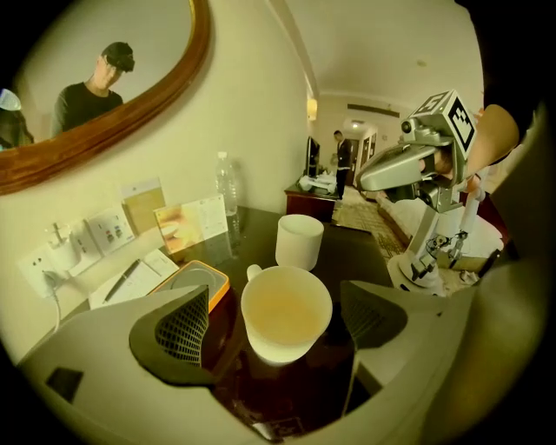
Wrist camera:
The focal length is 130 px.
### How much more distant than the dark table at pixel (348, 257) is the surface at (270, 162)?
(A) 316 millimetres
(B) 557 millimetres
(B) 557 millimetres

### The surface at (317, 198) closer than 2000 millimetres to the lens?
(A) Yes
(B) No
(A) Yes

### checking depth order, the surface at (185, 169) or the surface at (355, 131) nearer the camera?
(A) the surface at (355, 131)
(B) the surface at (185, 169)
(B) the surface at (185, 169)

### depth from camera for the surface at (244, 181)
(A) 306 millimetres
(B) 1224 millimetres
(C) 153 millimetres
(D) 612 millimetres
(D) 612 millimetres

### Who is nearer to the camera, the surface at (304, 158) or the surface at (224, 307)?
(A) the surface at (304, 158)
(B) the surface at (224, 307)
(B) the surface at (224, 307)

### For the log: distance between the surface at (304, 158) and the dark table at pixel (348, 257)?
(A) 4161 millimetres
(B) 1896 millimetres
(B) 1896 millimetres

